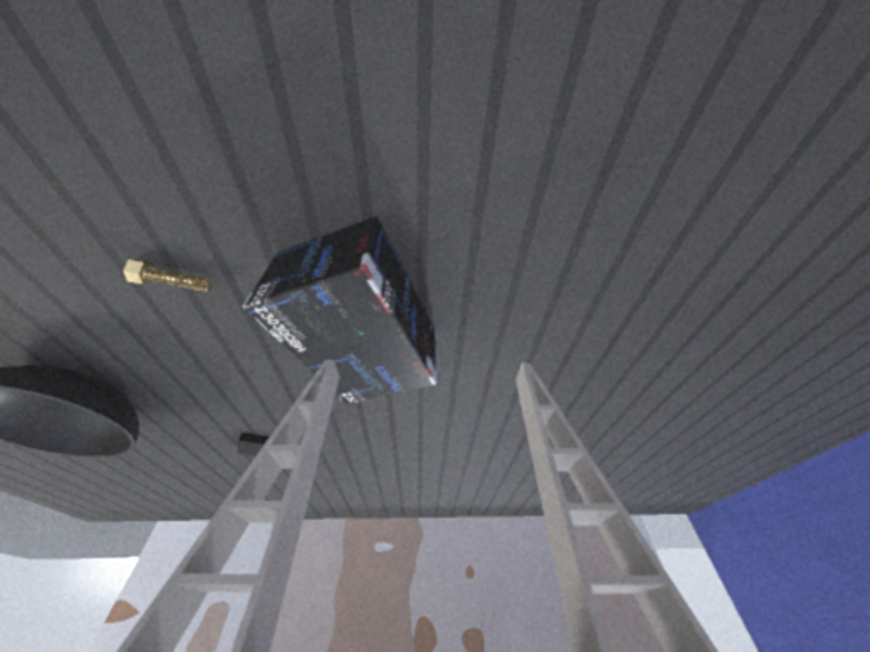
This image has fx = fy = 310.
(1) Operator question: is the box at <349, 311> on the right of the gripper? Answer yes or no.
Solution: No.
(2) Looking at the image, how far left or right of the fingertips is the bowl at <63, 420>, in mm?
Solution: 337 millimeters to the left to line up with the bowl at <63, 420>.
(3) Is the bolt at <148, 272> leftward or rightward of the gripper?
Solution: Going by the photo, left.
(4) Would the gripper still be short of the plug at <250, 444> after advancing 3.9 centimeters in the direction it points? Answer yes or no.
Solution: Yes.
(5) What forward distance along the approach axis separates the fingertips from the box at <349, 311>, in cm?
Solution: Around 2.7 centimeters to go.
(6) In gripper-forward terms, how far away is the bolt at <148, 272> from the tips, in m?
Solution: 0.066 meters.
